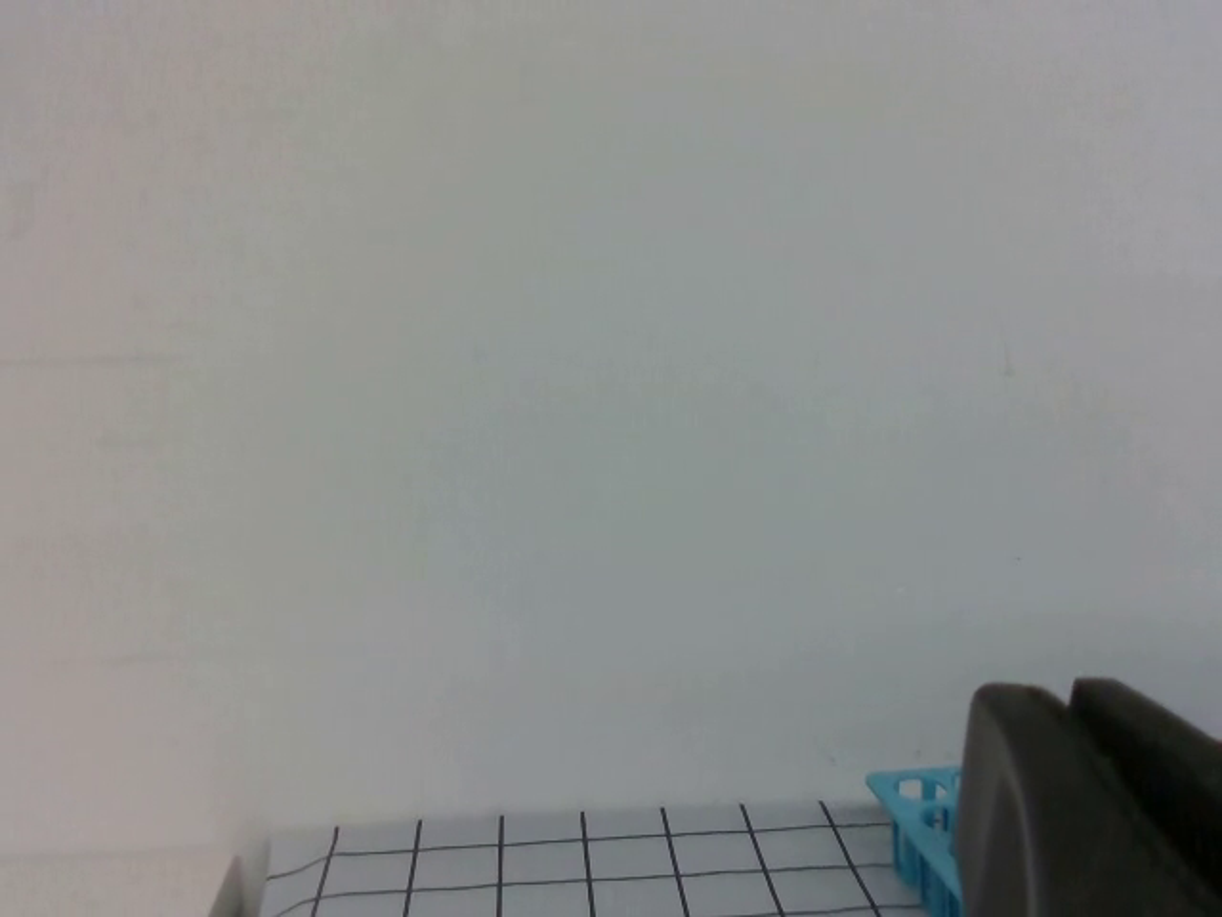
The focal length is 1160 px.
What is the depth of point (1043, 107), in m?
0.61
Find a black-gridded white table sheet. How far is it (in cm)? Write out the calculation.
Position in the image: (575, 862)
Edges: (270, 858), (890, 858)
Size in pixels = 890 - 270 = 620 px
Real size ≈ 33.5 cm
Depth = focal length * real size / size in pixels = 1160 * 33.5 / 620 = 62.7 cm
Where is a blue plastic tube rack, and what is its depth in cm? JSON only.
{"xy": [911, 812], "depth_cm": 59.0}
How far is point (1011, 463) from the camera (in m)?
0.65
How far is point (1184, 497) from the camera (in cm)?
66.8
